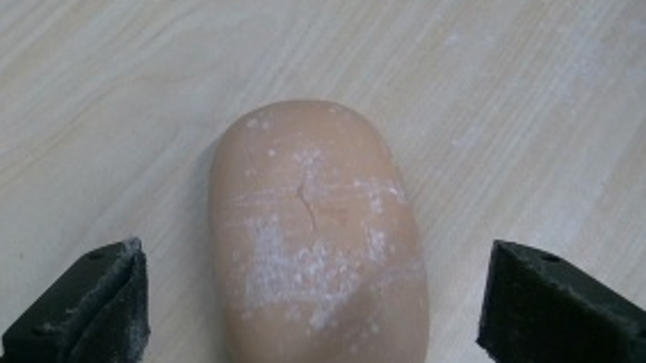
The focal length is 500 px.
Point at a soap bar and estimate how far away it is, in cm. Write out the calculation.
Pixel: (316, 245)
Opposite edges: (213, 275), (421, 245)
Apparent size = √((421 - 213)² + (275 - 245)²) = 210 px
True size ≈ 5.7 cm
Depth = focal length · true size / apparent size = 500 · 5.7 / 210 = 13.6 cm
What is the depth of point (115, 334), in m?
0.08
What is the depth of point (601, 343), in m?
0.07
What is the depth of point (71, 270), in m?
0.08
